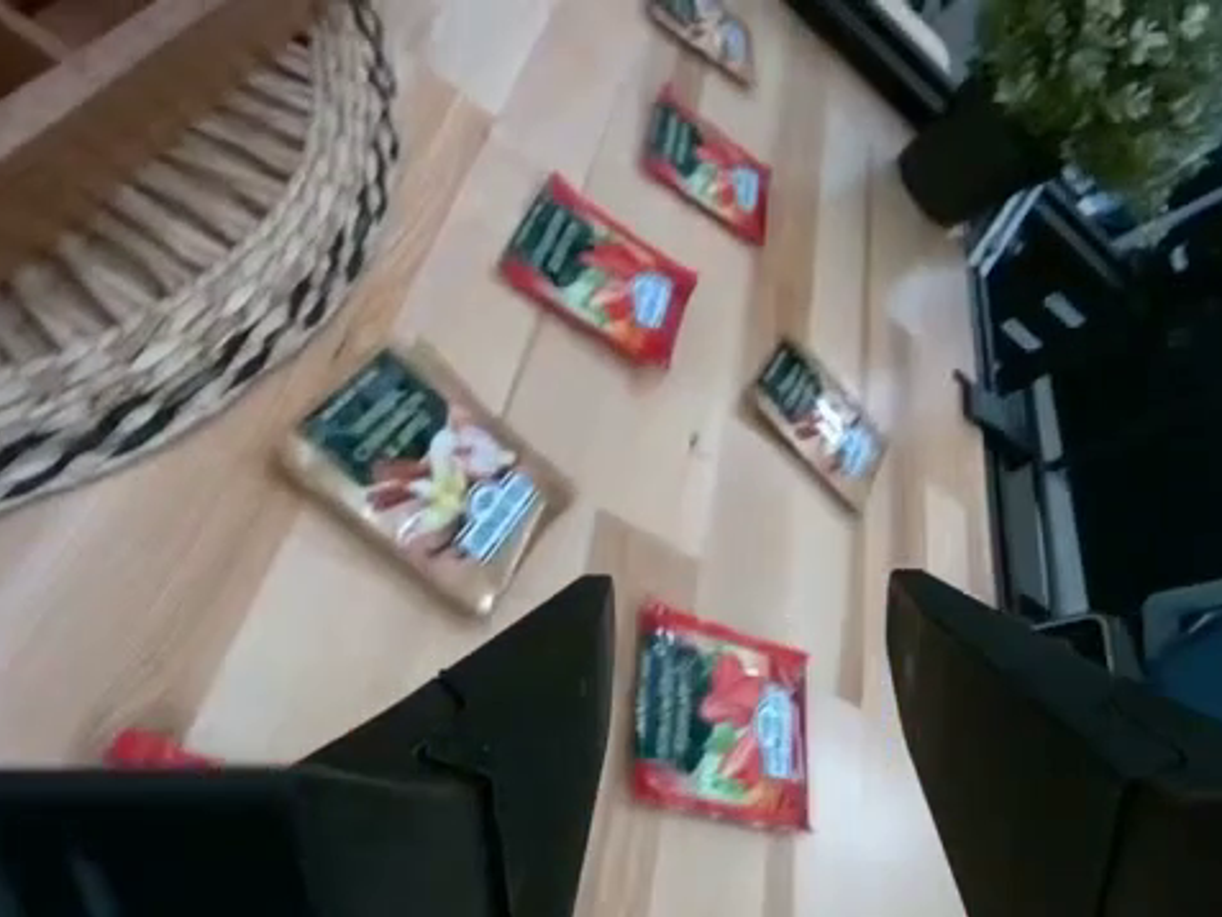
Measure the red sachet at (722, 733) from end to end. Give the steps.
True size ≈ 6.4 cm
Edges: (716, 818), (730, 629)
Size in pixels = √((730 − 716)² + (818 − 629)²) = 190 px
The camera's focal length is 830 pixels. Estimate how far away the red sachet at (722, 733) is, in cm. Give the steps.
Depth = focal length × true size / size in pixels = 830 × 6.4 / 190 = 28.0 cm
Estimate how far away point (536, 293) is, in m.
0.31
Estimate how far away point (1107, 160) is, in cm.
47.4
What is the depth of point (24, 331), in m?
0.20
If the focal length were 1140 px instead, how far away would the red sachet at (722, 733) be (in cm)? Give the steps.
Depth = focal length × true size / size in pixels = 1140 × 6.4 / 190 = 38.4 cm
